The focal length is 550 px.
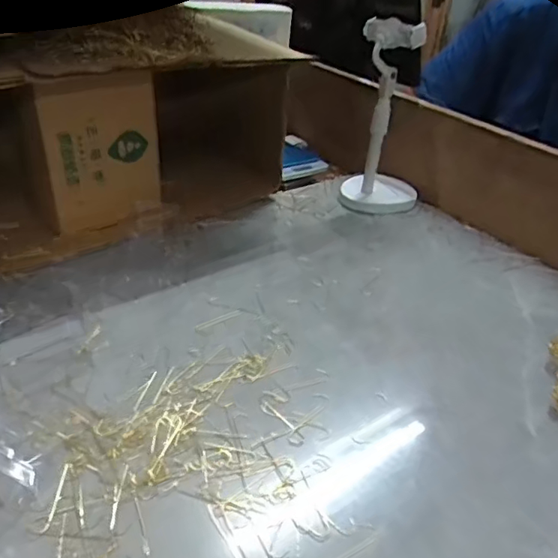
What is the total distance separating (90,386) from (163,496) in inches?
5.57

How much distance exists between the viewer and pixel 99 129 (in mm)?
681

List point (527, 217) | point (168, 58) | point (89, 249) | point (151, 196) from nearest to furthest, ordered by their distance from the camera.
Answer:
point (168, 58) < point (89, 249) < point (151, 196) < point (527, 217)

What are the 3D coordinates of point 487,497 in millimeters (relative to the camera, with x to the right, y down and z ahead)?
(165, 173, 435)

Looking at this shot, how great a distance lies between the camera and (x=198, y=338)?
56.7 centimetres

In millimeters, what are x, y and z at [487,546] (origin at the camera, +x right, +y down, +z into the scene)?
(151, 193, 397)

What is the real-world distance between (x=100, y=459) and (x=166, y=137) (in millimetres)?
634

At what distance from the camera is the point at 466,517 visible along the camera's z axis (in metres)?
0.418

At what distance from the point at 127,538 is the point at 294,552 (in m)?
0.116

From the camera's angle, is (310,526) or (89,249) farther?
(89,249)

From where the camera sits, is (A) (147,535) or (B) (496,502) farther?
(B) (496,502)

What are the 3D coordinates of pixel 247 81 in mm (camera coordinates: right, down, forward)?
(-48, -308, 855)

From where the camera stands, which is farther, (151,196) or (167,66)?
(151,196)

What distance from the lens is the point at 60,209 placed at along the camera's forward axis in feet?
2.291

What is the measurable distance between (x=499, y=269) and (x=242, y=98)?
0.465 m

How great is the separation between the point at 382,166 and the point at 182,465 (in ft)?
2.376

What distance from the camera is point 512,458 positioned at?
1.550 ft

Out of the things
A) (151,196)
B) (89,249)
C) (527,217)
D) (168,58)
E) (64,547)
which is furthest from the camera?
(527,217)

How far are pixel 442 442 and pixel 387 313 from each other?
0.630 ft

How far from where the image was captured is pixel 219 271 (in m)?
0.675

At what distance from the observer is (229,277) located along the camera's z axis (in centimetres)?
66.7

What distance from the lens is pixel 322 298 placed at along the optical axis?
658 millimetres

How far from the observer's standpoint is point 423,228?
84.8 centimetres
